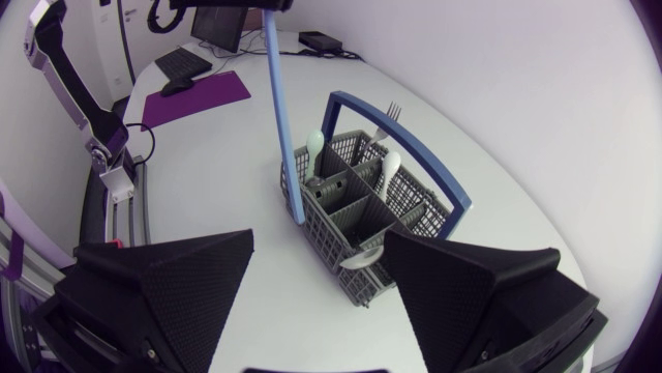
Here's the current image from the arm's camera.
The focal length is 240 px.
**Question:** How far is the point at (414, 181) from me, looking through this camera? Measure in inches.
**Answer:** The point at (414, 181) sits 12.7 inches from the camera.

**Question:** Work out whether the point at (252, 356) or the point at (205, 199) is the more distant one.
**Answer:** Of the point at (252, 356) and the point at (205, 199), the one sitting further away is the point at (205, 199).

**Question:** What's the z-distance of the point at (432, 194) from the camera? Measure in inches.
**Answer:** The camera depth at the point at (432, 194) is 11.8 inches.

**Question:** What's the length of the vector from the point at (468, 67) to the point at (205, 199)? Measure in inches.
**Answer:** Measured in 3D, the distance from the point at (468, 67) to the point at (205, 199) is 31.3 inches.

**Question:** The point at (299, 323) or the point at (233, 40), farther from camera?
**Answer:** Of the point at (299, 323) and the point at (233, 40), the one sitting further away is the point at (233, 40).

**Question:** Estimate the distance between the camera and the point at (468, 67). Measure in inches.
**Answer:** The range from the camera to the point at (468, 67) is 22.8 inches.

